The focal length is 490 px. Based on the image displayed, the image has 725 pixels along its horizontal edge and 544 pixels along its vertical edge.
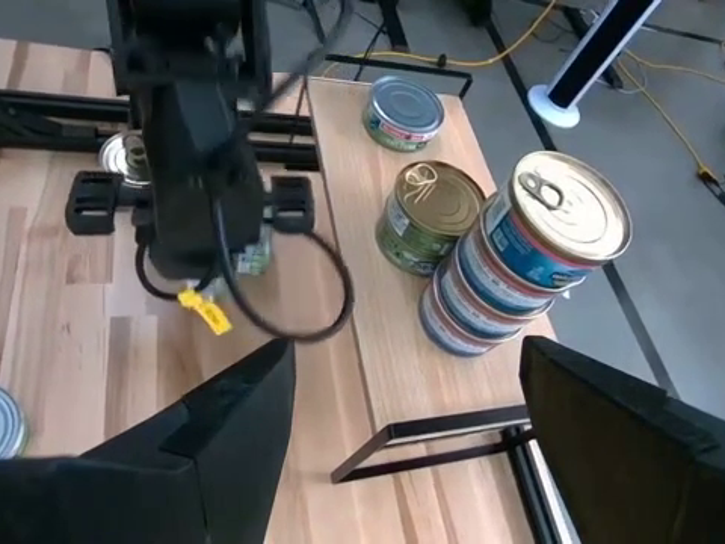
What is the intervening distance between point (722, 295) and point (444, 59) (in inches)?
66.63

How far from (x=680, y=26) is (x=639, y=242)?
2.503 meters

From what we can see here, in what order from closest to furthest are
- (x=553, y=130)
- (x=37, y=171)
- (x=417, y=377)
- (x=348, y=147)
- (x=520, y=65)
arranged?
1. (x=417, y=377)
2. (x=348, y=147)
3. (x=37, y=171)
4. (x=553, y=130)
5. (x=520, y=65)

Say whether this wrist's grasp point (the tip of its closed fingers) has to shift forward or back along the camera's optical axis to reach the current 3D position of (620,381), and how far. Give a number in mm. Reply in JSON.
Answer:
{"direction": "back", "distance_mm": 29}

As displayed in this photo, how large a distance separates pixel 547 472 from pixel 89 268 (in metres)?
0.538

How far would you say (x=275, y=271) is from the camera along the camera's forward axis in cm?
58.1

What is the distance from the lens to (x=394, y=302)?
0.431 meters

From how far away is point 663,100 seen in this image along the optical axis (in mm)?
2935

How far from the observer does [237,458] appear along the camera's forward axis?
0.071 metres

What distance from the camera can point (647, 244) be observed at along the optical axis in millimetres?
2190

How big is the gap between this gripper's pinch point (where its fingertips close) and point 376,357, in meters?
0.294

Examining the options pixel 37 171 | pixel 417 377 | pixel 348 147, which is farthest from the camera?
pixel 37 171

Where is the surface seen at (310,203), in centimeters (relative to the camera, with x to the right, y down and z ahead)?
(-4.2, -5.5, 39.3)

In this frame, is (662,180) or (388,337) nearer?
(388,337)

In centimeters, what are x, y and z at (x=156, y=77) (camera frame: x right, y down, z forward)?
(-10.8, -10.2, 25.6)

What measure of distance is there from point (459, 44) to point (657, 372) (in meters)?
1.882

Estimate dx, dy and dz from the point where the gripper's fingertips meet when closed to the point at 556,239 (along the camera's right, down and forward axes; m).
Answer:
(0.106, -0.038, 0.186)

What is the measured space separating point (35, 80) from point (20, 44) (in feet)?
0.237

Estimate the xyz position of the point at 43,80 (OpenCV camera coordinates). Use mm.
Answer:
(-407, -243, 621)

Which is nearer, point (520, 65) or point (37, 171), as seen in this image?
point (37, 171)

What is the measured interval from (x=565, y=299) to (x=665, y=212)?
36.94 inches

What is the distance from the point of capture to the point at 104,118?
23.93 inches

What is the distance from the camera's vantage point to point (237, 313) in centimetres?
54.0

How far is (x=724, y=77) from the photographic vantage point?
3352mm

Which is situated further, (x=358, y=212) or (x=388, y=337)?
(x=358, y=212)

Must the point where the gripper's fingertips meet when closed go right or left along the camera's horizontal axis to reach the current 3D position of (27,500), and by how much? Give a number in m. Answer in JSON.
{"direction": "left", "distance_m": 0.036}

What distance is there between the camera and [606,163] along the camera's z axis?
2.422m
